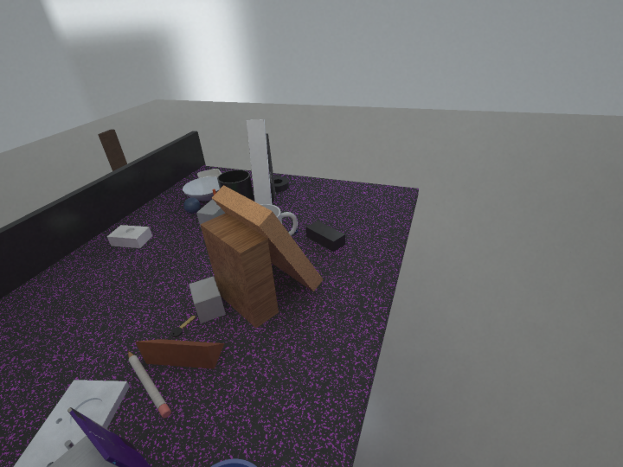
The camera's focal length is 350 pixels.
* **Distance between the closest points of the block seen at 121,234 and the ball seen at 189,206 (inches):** 4.4
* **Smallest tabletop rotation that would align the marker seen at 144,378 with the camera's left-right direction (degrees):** 46
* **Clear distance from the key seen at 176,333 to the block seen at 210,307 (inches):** 0.2
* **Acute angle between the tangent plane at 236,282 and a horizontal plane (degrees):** 90
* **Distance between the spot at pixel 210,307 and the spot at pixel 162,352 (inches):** 4.2
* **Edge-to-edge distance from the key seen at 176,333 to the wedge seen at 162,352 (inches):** 0.2
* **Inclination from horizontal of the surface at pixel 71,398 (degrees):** 0
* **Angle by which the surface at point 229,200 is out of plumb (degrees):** 64
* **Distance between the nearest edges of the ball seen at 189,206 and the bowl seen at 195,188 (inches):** 0.4
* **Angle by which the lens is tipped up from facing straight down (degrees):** 56
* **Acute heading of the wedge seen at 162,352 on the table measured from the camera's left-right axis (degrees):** 7
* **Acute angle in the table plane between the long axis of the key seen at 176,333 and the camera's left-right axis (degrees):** 58
